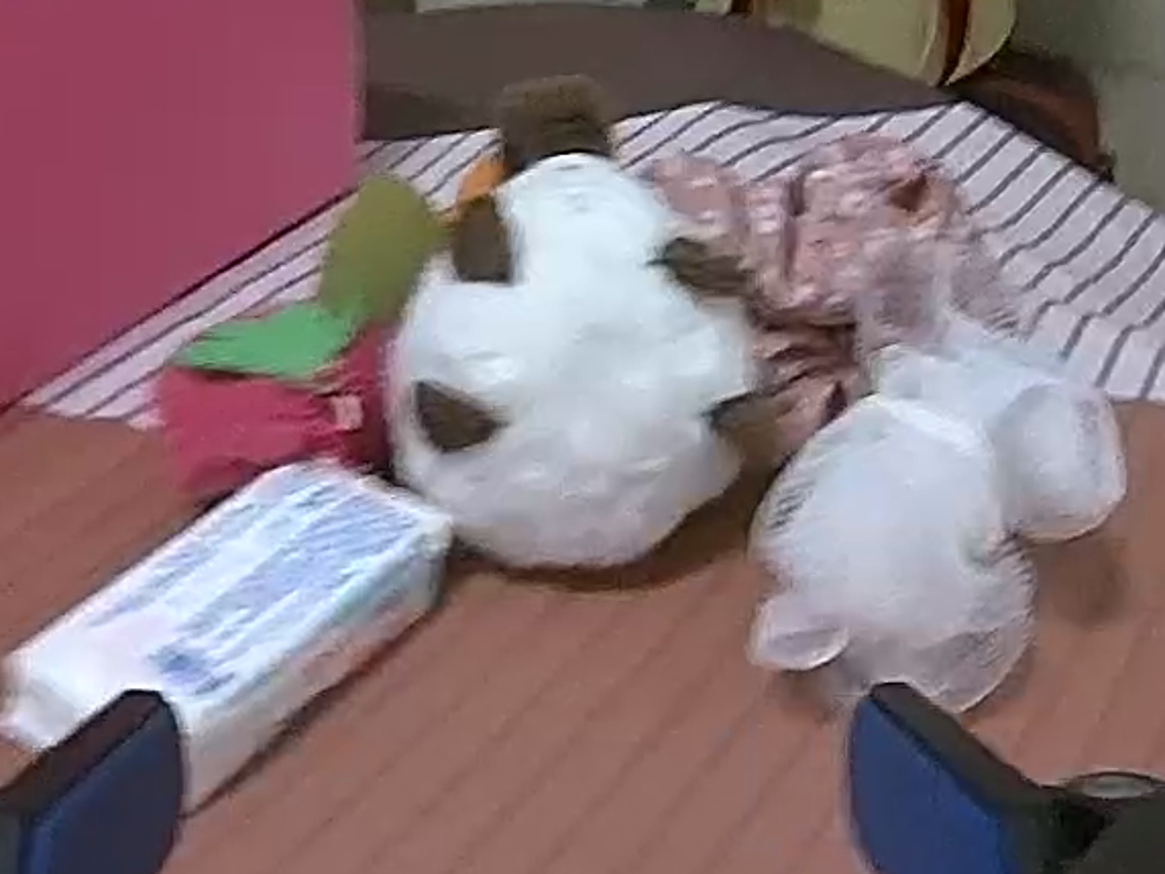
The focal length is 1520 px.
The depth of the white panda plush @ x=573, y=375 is 11.6 inches.
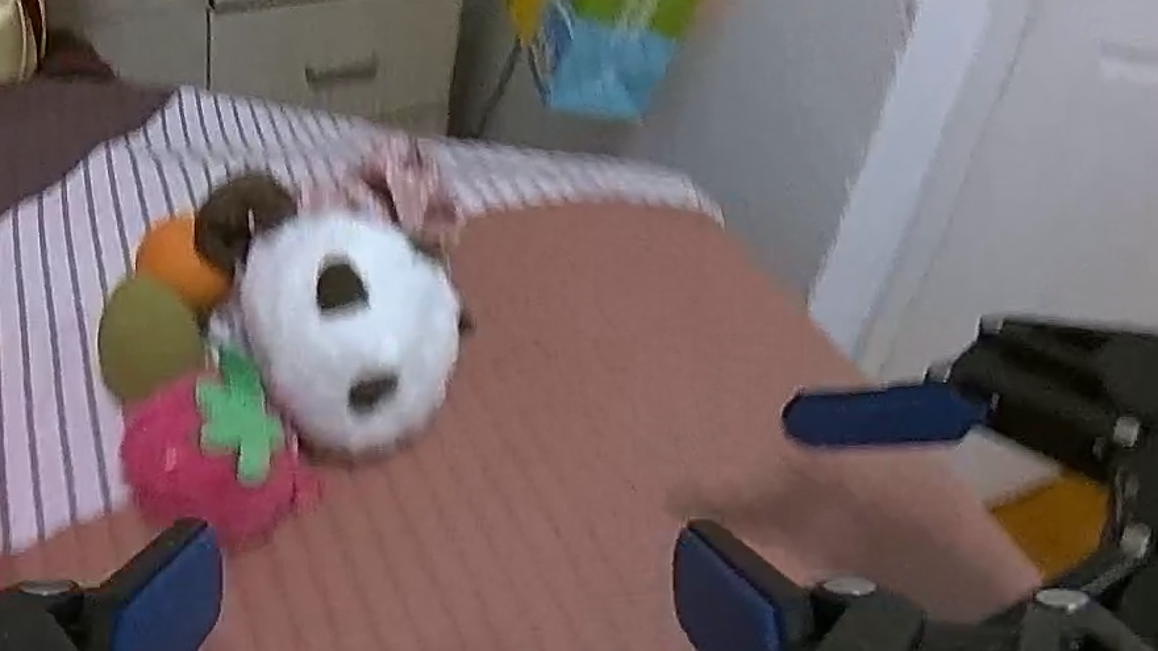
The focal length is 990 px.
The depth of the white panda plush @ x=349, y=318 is 12.7 inches.
